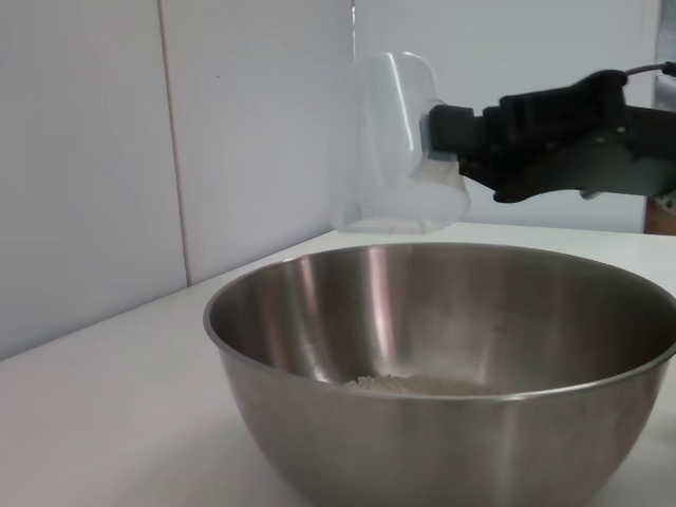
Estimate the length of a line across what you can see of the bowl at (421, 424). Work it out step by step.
Physical size ≈ 17.0 cm
Edge pixels: (226, 374), (663, 374)
Apparent size = 663 - 226 = 437 px
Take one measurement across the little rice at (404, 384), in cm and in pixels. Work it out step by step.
Physical size ≈ 8.5 cm
Edge pixels: (352, 381), (489, 389)
Apparent size = sqrt((489 - 352)^2 + (389 - 381)^2) = 137 px
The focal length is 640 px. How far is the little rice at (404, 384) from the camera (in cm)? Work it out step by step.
Distance = focal length * physical size / apparent size = 640 * 8.5 / 137 = 39.7 cm
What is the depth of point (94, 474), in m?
0.341
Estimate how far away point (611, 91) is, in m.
0.341
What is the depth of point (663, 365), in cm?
23.7
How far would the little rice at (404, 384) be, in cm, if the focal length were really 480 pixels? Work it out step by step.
Distance = focal length * physical size / apparent size = 480 * 8.5 / 137 = 29.8 cm
